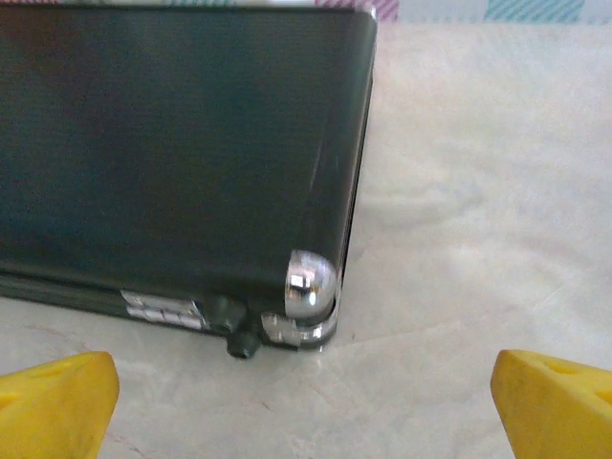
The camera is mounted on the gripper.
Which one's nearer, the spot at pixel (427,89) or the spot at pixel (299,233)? the spot at pixel (299,233)
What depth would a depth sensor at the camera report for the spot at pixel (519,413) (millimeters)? 83 millimetres
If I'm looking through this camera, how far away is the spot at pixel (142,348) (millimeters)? 177 millimetres
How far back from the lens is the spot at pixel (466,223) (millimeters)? 212 millimetres
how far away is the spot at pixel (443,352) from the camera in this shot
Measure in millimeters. 168 millimetres
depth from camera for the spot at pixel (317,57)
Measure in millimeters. 197 millimetres
